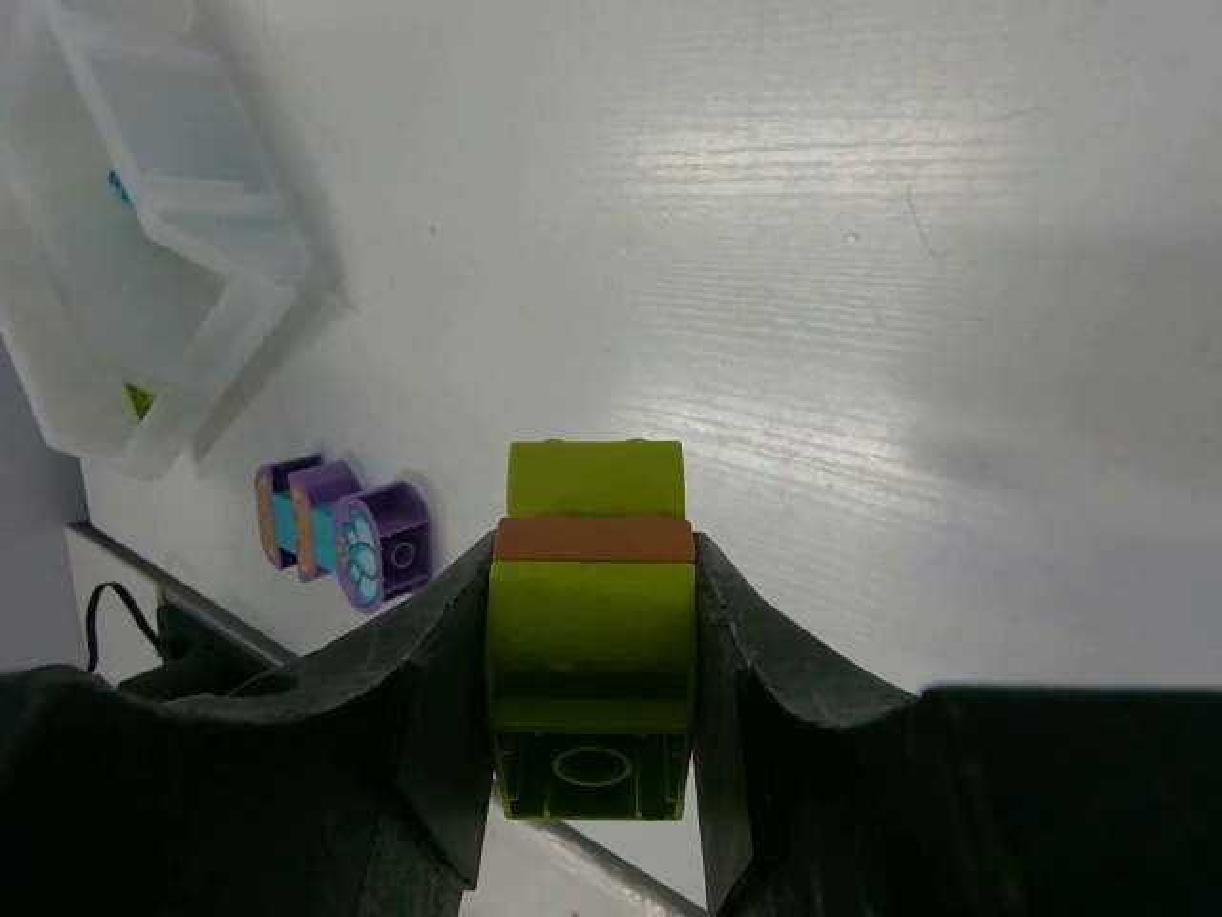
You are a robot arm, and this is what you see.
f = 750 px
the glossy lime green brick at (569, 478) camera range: 13.3 centimeters
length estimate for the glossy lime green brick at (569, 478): 3.1 centimeters
